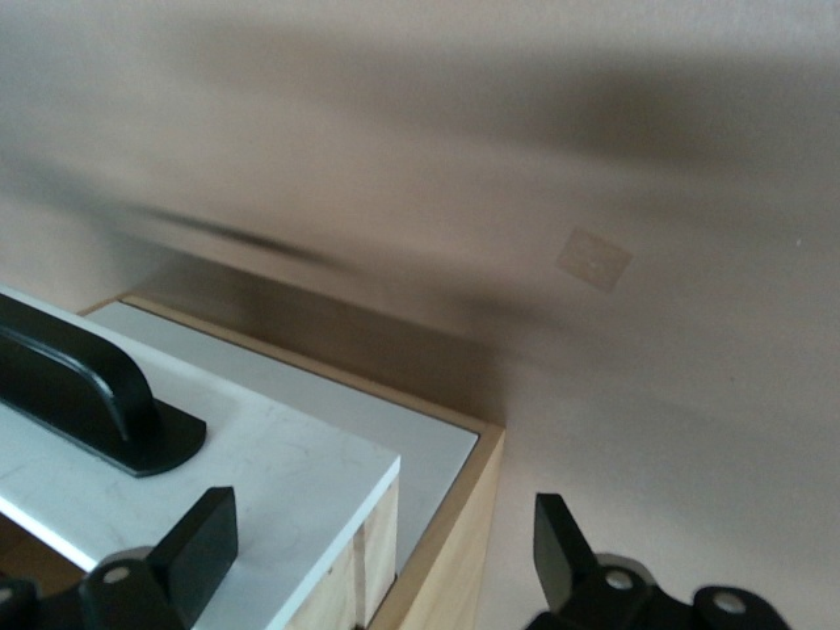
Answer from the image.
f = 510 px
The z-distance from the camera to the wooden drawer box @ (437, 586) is 9.6 inches.
